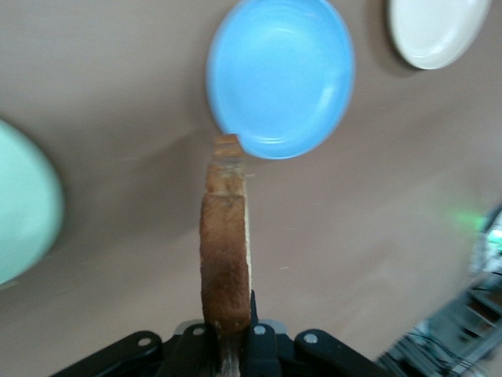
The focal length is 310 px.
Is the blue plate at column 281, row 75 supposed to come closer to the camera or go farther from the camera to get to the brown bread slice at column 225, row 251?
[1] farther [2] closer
2
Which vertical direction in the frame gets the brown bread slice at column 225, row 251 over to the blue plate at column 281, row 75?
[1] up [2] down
1
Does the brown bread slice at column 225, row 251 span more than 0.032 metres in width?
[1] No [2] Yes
1
